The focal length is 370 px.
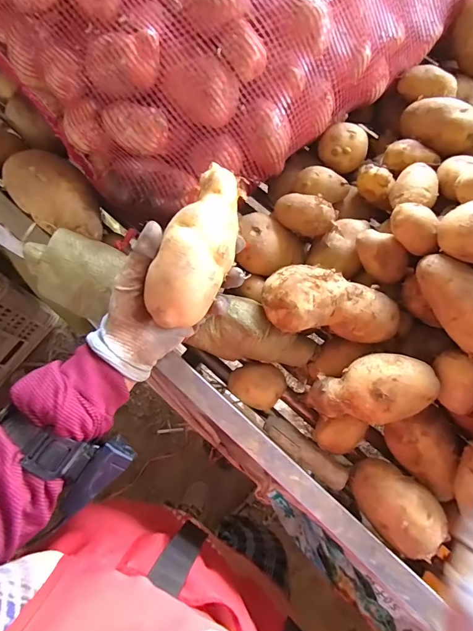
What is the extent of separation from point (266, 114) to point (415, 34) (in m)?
0.25

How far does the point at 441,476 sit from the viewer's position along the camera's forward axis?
1.232 feet

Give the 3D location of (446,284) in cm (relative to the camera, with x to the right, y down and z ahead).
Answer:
(19.5, -3.0, 33.7)

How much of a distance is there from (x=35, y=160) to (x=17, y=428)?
0.30m

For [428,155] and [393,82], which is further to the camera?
[393,82]

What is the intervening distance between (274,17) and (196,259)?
25.3 centimetres

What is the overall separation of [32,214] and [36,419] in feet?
0.81

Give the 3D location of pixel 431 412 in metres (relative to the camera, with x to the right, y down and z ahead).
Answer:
(0.206, 0.100, 0.391)

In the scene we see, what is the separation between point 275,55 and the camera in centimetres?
34.9

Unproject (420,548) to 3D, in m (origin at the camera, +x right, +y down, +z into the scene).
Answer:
(0.176, 0.220, 0.361)

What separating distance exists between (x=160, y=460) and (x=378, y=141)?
1090 millimetres

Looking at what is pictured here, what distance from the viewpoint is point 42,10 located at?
0.34 m

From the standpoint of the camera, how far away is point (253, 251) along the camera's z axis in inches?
16.13

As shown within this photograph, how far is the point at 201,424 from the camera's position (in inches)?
18.62

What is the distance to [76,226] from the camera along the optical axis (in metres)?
0.41

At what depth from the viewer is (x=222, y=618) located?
330mm

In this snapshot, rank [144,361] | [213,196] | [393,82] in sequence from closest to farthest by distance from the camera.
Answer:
[213,196] < [144,361] < [393,82]

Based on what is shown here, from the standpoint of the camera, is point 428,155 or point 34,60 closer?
point 34,60

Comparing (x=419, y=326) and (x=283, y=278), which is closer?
(x=283, y=278)

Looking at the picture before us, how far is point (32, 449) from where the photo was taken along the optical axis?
0.31m

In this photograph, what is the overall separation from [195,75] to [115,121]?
9.1 centimetres

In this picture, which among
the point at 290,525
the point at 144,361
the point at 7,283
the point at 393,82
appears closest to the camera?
the point at 144,361

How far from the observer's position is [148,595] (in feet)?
0.85
